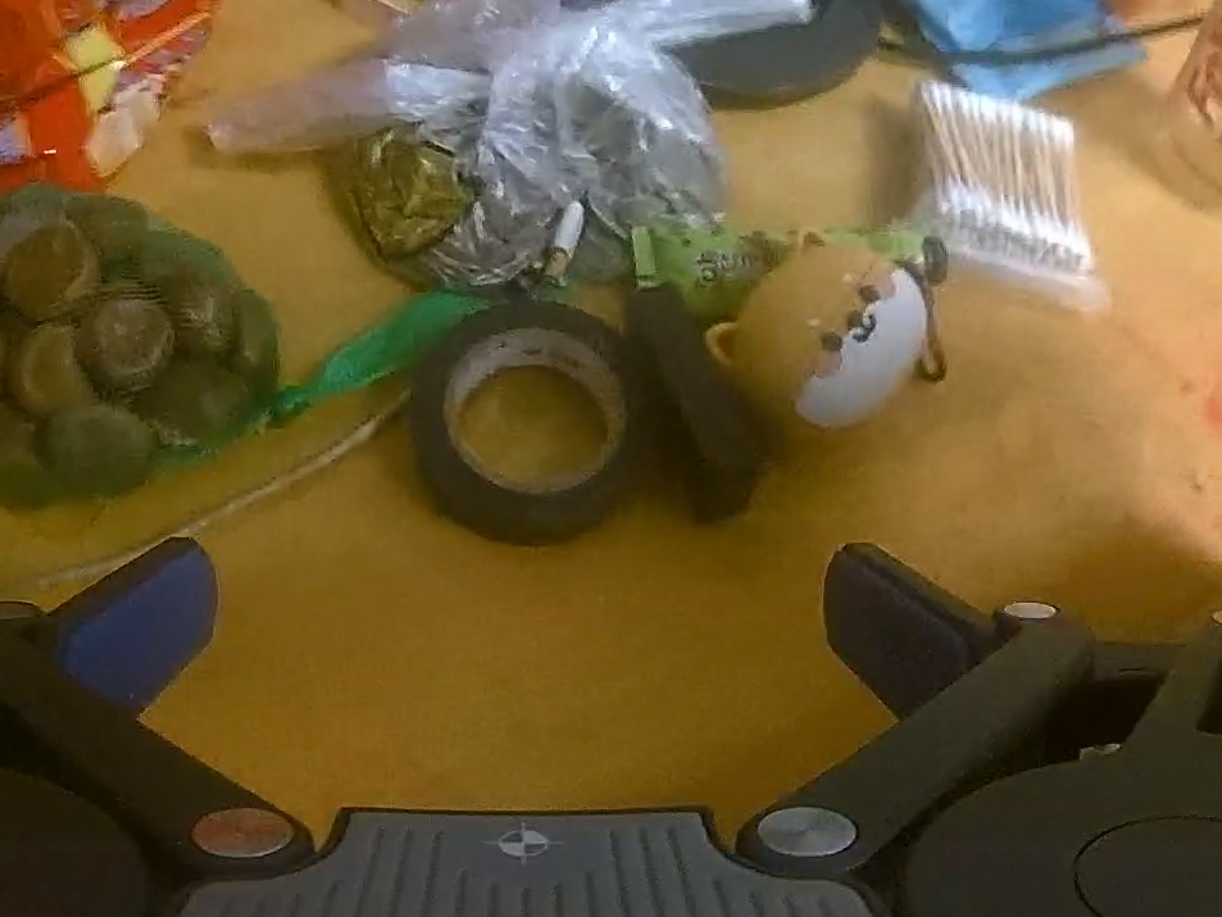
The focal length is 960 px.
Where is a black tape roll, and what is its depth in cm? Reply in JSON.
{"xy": [512, 336], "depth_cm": 27.3}
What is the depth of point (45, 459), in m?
0.24
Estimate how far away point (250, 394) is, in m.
0.27
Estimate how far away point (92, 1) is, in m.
0.26
